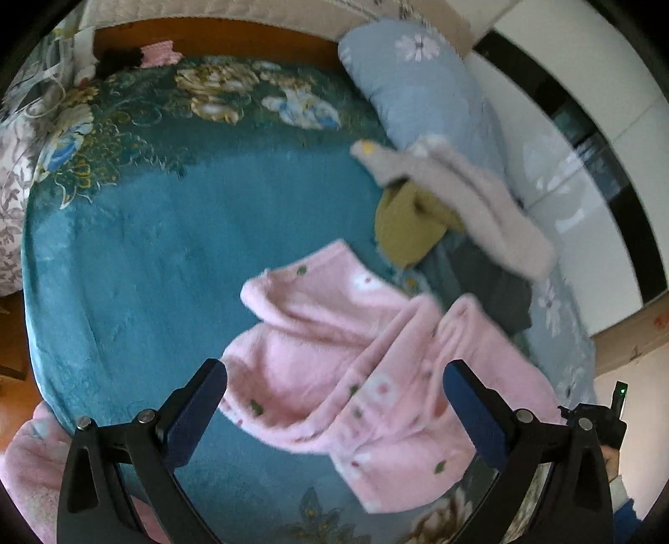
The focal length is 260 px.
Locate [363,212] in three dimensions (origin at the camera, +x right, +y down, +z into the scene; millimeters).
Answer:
(48, -119, 400)

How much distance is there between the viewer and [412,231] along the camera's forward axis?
362 mm

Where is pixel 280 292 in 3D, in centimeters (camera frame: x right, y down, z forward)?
(-5.1, 0.5, 24.5)

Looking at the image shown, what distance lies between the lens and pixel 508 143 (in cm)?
115.6

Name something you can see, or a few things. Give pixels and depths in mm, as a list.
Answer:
- light blue pillow (422, 79): 530 mm
- big teal blanket (138, 250): 209 mm

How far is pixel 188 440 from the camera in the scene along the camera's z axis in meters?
0.067

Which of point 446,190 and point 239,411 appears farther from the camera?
point 446,190

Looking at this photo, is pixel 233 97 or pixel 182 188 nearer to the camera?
pixel 182 188

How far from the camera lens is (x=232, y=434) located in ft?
0.609

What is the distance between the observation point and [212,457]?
166mm

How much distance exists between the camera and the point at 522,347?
480 mm

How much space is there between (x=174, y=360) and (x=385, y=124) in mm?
722

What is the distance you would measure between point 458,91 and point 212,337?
87.1 cm

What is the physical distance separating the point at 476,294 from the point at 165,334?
0.423m

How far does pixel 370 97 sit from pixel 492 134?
1.554 feet

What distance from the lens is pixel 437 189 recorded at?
1.226 feet

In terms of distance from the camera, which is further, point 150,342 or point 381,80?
point 381,80

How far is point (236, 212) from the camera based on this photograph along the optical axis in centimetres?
28.7
